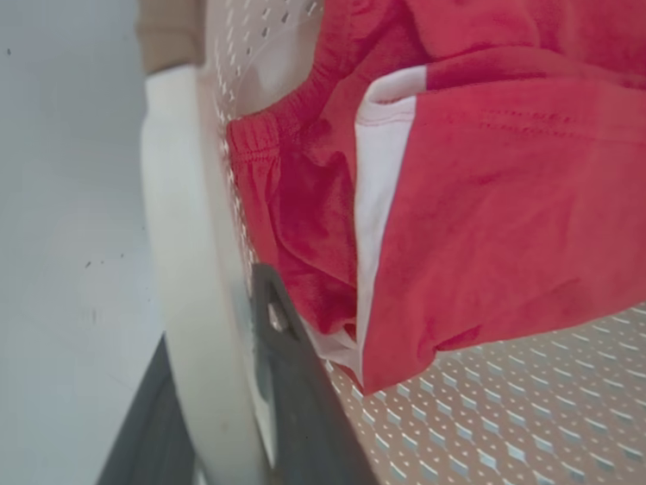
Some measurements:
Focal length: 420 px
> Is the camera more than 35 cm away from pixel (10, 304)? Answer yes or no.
no
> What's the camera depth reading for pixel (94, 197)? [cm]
20
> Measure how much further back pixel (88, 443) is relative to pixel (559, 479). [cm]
5
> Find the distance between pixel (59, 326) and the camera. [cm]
20
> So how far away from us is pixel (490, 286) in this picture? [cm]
16
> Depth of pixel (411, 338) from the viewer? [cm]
17
